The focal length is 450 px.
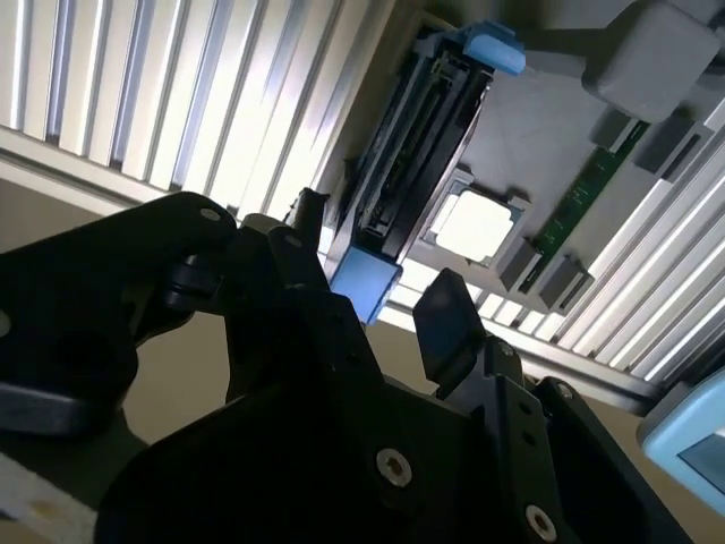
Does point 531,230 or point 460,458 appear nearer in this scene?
point 460,458

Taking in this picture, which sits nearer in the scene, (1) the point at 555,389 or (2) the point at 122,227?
(2) the point at 122,227

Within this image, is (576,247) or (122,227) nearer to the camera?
(122,227)

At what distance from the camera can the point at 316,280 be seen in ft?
0.324

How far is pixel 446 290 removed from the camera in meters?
0.139

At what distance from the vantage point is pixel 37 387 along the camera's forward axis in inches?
2.12

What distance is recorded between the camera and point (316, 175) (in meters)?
0.301

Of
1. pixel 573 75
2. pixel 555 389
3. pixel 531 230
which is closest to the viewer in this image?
pixel 555 389

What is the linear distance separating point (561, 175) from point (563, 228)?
36mm

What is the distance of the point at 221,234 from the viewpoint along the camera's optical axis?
0.096 metres

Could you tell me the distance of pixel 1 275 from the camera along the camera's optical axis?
6.4 cm

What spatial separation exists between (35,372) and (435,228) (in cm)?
26.4

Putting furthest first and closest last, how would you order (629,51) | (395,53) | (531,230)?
(531,230) → (395,53) → (629,51)

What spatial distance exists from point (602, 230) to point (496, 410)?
0.280 metres

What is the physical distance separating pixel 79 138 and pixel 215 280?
10.33 inches

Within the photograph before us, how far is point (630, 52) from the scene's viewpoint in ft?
0.450

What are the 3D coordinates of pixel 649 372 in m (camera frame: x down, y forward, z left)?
(0.085, 0.391, -0.253)

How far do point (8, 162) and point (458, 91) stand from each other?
12.18 inches

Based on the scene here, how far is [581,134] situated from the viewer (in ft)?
0.927

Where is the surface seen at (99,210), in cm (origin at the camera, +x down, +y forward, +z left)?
(-4.6, 31.1, 18.5)

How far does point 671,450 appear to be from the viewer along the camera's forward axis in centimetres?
37.9

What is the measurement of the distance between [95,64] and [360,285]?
0.232m

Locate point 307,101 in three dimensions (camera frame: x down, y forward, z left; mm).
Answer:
(-109, 278, 35)
